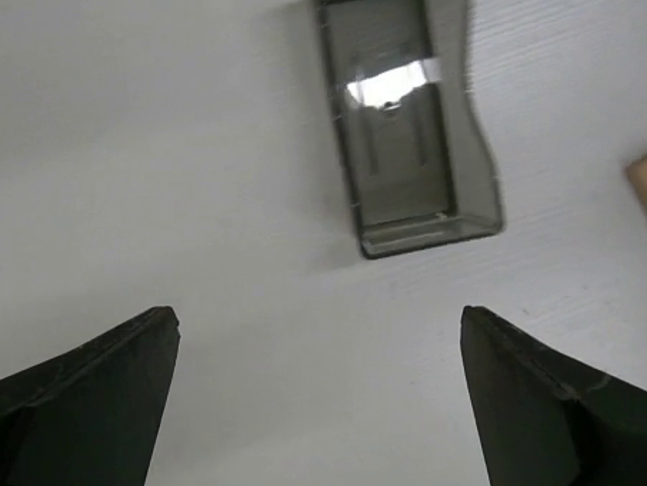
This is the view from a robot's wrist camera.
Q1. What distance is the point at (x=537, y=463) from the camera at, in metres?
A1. about 0.091 m

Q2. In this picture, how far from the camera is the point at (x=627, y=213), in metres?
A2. about 0.370 m

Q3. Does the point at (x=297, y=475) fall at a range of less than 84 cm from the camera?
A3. yes

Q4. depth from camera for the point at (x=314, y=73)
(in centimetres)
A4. about 34.8 cm

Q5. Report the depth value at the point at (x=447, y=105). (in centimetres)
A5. about 35.1 cm

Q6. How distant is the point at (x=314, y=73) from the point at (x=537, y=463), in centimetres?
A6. about 29.6 cm

